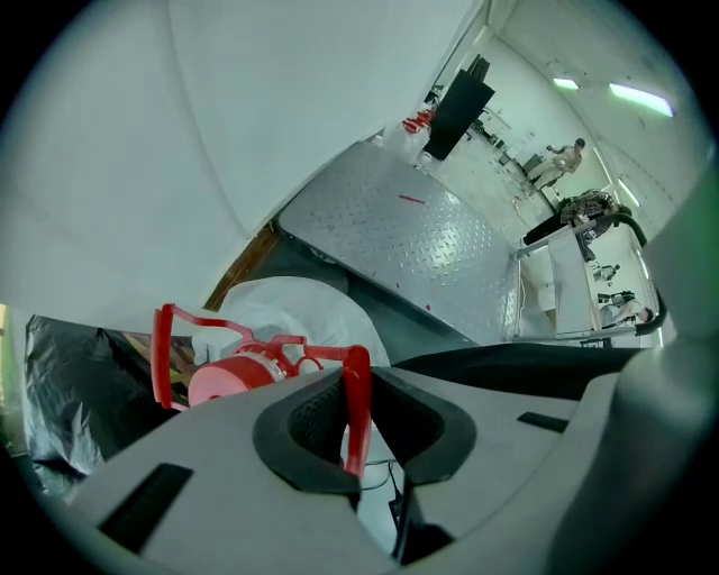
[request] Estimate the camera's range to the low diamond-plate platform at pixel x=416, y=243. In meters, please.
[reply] The camera is 0.591 meters from the low diamond-plate platform at pixel x=416, y=243.
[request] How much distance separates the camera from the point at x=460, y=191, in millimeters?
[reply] The depth is 1658 millimeters.
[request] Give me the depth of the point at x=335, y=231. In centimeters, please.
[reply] 52.3 centimeters.
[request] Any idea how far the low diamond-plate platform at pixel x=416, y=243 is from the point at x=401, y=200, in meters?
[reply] Approximately 0.196 meters.
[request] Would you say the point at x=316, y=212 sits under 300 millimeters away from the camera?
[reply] No
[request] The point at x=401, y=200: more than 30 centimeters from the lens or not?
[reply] Yes
